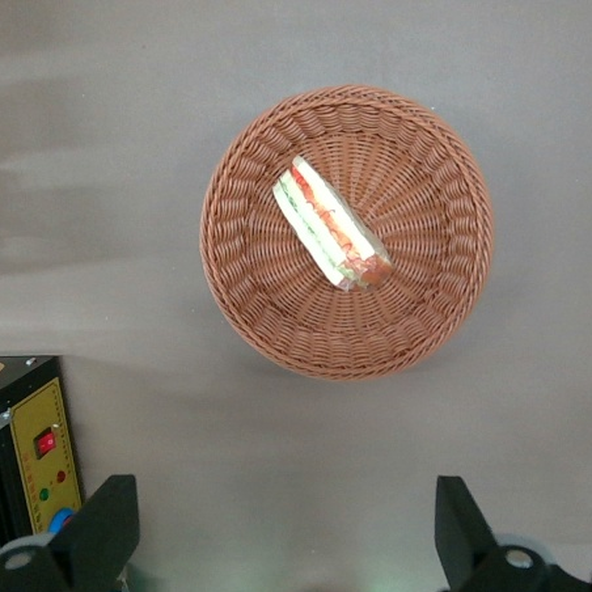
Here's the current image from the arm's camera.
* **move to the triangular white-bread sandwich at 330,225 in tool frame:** Right by 0.6 inches, then up by 3.4 inches, then forward by 12.5 inches.
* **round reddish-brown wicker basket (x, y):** 430,314
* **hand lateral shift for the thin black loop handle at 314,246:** Thin black loop handle not found.
